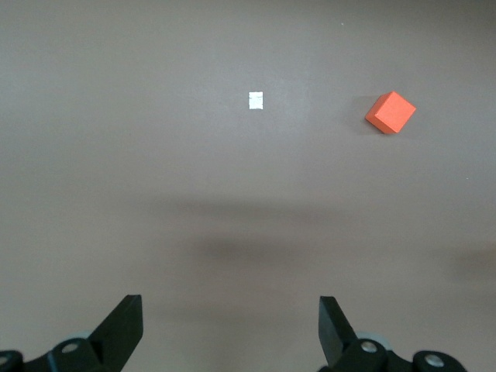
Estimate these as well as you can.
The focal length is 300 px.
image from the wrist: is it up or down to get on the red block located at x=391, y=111 Up.
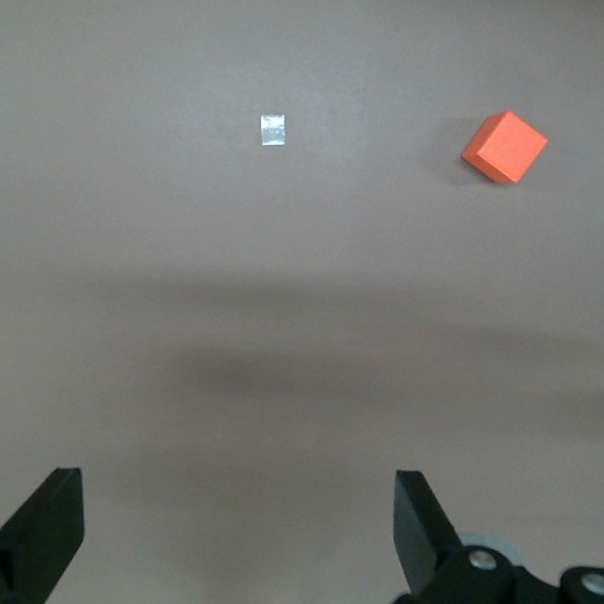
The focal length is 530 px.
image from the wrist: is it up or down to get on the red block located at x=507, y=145 Up.
